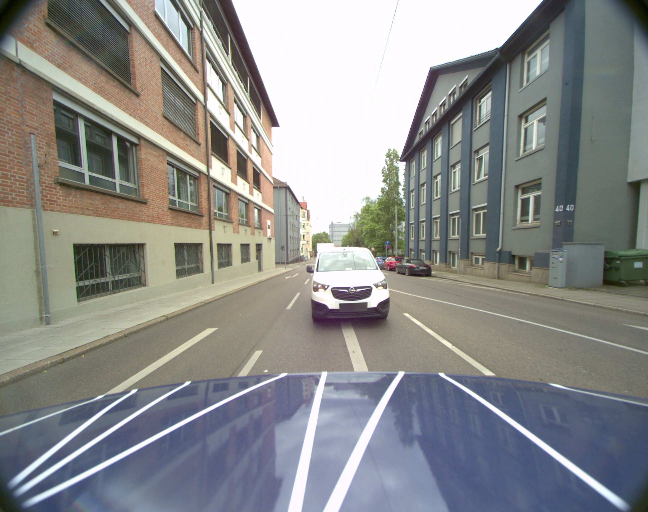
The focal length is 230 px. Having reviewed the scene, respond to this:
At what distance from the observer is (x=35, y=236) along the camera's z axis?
4.93 m

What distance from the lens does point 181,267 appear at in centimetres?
1052

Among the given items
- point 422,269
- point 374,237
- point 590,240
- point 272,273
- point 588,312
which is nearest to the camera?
point 588,312

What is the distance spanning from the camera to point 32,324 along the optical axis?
197 inches

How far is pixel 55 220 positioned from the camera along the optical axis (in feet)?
17.9

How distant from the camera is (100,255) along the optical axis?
22.2ft

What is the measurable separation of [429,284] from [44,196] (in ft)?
49.4

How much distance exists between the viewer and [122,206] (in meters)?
7.35

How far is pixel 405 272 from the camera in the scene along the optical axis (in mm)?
17912

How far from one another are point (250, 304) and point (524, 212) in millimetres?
15920

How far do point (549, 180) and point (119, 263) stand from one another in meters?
17.9

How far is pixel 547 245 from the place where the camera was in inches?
424

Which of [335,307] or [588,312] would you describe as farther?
[588,312]

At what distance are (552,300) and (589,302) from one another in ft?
2.99

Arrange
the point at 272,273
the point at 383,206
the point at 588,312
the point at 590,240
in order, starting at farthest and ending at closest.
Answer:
the point at 383,206 → the point at 272,273 → the point at 590,240 → the point at 588,312

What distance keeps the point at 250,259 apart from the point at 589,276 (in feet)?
66.6

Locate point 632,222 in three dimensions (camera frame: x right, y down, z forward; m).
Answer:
(13.38, -1.59, 9.92)

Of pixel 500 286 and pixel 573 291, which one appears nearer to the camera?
pixel 573 291

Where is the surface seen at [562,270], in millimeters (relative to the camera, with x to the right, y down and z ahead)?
(9876, 486, 9490)

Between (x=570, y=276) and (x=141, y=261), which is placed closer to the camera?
(x=141, y=261)

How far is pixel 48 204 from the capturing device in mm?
5349

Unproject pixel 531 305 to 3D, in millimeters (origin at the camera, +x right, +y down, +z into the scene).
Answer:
(7003, 1595, 7715)

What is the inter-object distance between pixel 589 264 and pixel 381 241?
31721 millimetres
